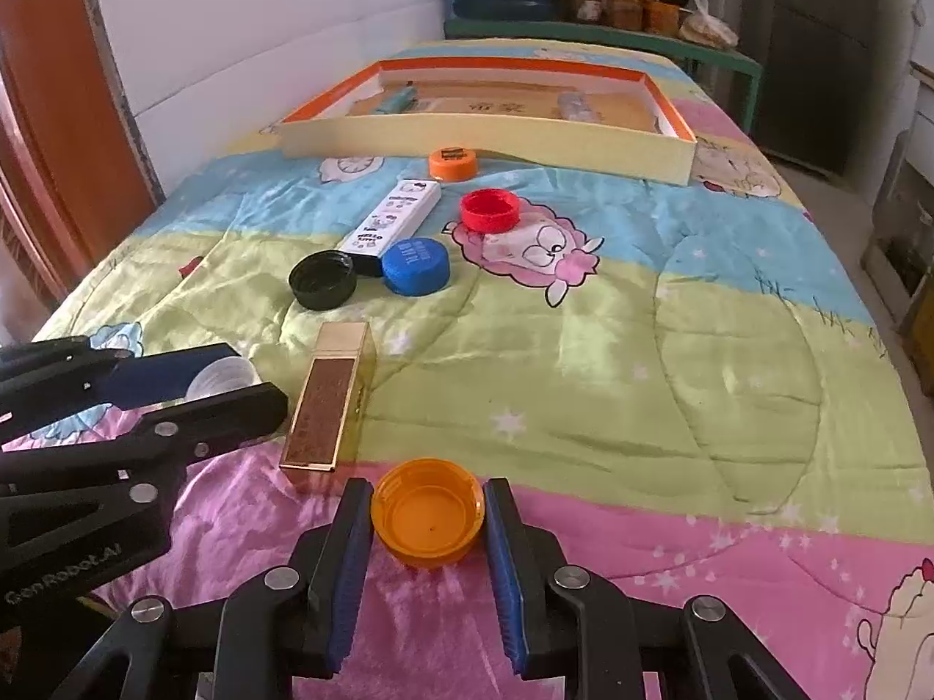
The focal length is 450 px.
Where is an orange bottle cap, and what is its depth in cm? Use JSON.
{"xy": [429, 505], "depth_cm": 11.7}
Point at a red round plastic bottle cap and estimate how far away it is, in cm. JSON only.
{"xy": [485, 210], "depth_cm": 23.1}
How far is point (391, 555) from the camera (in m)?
0.12
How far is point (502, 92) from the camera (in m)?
0.39
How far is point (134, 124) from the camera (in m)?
0.27
